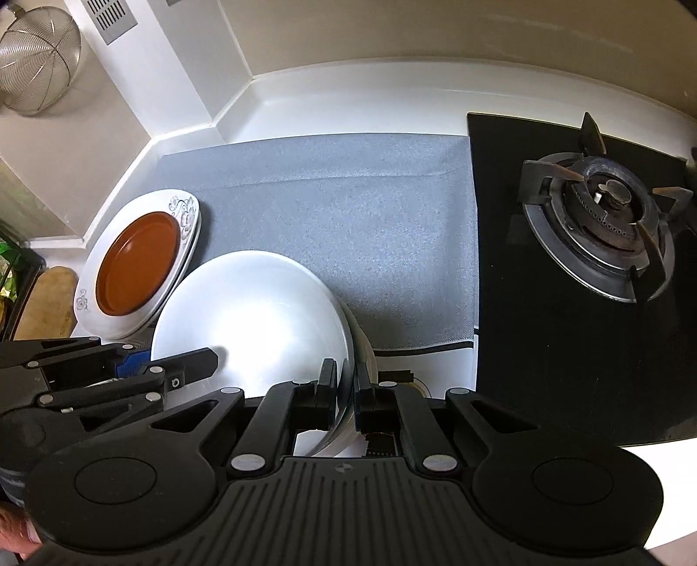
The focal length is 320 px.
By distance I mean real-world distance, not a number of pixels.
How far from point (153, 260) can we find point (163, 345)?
0.804 feet

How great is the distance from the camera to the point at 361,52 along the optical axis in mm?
409

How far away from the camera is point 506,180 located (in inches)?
12.27

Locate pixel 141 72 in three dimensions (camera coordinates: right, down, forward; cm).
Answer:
(-30.7, -32.9, 33.0)

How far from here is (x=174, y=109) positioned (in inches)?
15.70

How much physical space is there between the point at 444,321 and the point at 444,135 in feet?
0.82

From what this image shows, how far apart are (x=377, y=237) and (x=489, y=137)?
0.21 m

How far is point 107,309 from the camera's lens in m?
0.32

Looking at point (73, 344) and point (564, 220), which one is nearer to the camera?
point (73, 344)

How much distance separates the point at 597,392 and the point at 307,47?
58.7 cm

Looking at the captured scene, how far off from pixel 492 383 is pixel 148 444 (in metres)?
0.23

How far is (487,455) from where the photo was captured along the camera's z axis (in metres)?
0.06

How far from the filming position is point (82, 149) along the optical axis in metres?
0.33

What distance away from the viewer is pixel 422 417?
76 millimetres

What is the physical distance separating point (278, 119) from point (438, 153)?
0.915 feet

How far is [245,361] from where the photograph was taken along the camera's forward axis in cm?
17.7

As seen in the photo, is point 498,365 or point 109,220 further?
point 109,220

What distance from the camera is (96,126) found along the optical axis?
13.41 inches

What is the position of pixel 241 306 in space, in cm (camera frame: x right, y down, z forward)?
(-5.7, 0.7, 17.1)

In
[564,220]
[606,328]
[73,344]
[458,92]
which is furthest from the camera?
[458,92]

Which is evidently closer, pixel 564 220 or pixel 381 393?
pixel 381 393

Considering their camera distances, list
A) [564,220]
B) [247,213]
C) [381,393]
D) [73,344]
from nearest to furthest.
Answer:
[381,393] < [73,344] < [564,220] < [247,213]

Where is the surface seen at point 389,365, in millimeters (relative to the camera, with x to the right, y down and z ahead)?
(32, 55, 246)
